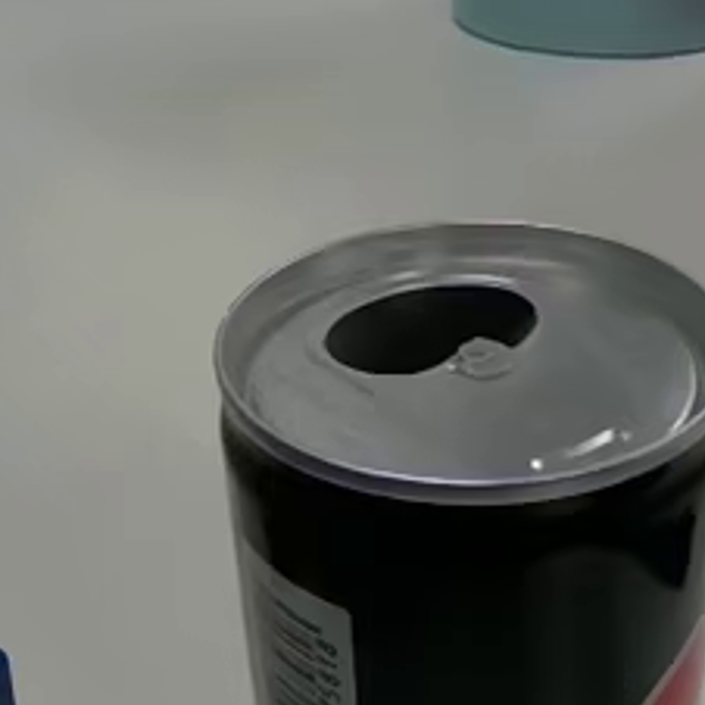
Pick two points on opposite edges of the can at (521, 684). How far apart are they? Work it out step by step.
Real span: about 4.6 cm
Endpoints: (257, 684), (700, 684)
Span in pixels = 700 - 257 = 443 px
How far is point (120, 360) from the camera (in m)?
0.321
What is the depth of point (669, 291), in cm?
13.1
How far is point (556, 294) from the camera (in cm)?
13.3
